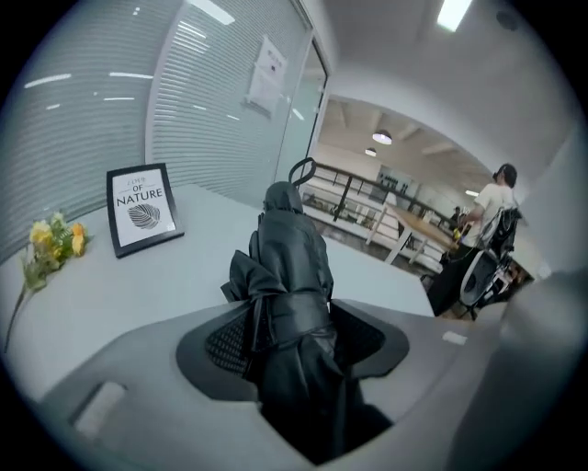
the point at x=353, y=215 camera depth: 2669 mm
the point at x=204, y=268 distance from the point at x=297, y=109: 1747 mm
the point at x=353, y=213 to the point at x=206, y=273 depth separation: 2423 mm
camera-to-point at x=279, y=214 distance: 110 mm
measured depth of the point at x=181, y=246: 250 mm
